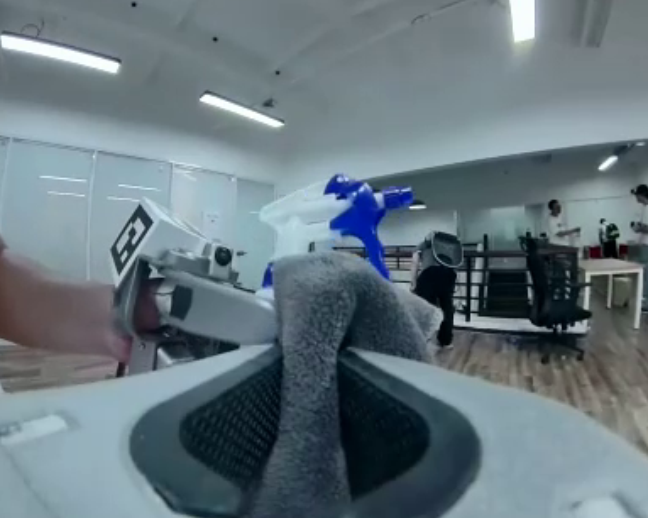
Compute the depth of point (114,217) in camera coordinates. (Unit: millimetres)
I'd estimate 2730 millimetres.
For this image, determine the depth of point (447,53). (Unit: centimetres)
Point (447,53) sits about 255.2 centimetres away.
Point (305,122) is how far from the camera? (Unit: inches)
It's about 168.3 inches away.
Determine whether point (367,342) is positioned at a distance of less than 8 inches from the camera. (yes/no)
Yes.
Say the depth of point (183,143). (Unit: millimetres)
It's 3377 millimetres away.
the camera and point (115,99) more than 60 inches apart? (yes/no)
Yes.
